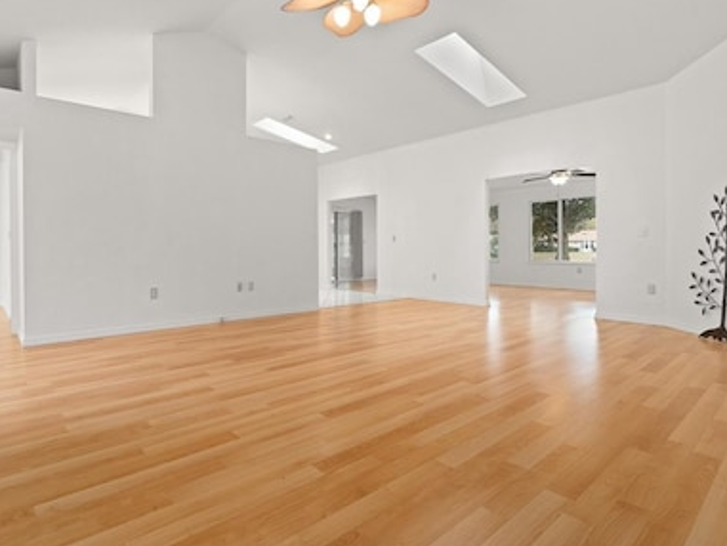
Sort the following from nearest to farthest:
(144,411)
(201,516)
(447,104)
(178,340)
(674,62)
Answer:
1. (201,516)
2. (144,411)
3. (178,340)
4. (674,62)
5. (447,104)

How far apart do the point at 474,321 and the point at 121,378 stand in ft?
14.1

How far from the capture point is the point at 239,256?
5.82m

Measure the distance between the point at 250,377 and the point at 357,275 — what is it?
1017cm

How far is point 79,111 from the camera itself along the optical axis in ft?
13.9

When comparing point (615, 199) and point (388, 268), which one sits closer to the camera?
point (615, 199)

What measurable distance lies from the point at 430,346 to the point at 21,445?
331 centimetres

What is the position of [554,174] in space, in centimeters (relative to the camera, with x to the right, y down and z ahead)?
(307, -167, 794)

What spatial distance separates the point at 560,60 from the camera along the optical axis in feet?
18.6

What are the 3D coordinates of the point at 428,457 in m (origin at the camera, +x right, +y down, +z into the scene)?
(0.26, 0.82, 2.10)

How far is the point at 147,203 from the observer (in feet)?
15.9

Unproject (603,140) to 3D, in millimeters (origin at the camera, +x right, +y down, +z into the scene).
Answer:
(3088, -1780, 6387)

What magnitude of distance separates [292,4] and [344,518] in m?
3.61

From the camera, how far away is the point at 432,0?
4.71m

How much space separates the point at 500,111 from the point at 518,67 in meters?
1.09

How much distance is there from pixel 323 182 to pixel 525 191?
4.93 metres

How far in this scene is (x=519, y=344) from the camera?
15.2 feet

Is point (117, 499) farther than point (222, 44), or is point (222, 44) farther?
point (222, 44)

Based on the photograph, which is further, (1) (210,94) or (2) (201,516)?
(1) (210,94)

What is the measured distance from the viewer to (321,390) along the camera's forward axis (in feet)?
9.79

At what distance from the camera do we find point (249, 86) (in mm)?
6919

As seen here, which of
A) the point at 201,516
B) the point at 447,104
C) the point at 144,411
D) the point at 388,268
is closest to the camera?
the point at 201,516

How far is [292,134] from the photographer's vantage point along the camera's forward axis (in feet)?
29.8
